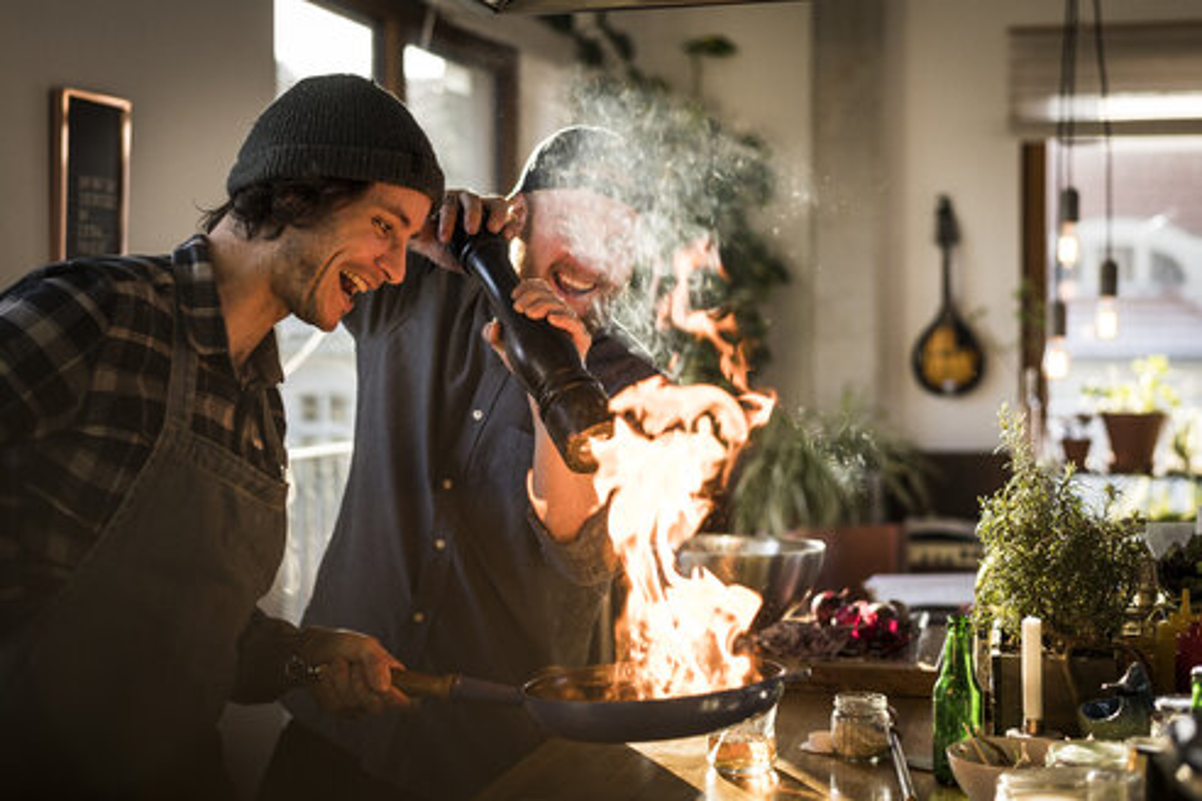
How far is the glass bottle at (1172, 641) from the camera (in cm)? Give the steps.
Opposite edges: (1189, 591), (1155, 687)
Physical span ≈ 15.0 cm
Span in the image = √((1189 - 1155)² + (687 - 591)²) = 102 px
Focal length ≈ 1320 px
Depth = focal length · physical span / span in the image = 1320 · 15.0 / 102 = 194.1 cm
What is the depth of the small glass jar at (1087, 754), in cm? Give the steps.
Opposite edges: (1046, 752), (1129, 755)
Physical span ≈ 8.7 cm
Span in the image = √((1129 - 1046)² + (755 - 752)²) = 83 px
Depth = focal length · physical span / span in the image = 1320 · 8.7 / 83 = 138.4 cm
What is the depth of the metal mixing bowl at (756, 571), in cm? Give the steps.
Opposite edges: (677, 566), (821, 572)
Physical span ≈ 23.6 cm
Span in the image = √((821 - 677)² + (572 - 566)²) = 144 px
Depth = focal length · physical span / span in the image = 1320 · 23.6 / 144 = 216.3 cm
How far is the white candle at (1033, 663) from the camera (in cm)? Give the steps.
Opposite edges: (1032, 616), (1031, 722)
Physical span ≈ 12.8 cm
Span in the image = √((1032 - 1031)² + (722 - 616)²) = 106 px
Depth = focal length · physical span / span in the image = 1320 · 12.8 / 106 = 159.4 cm
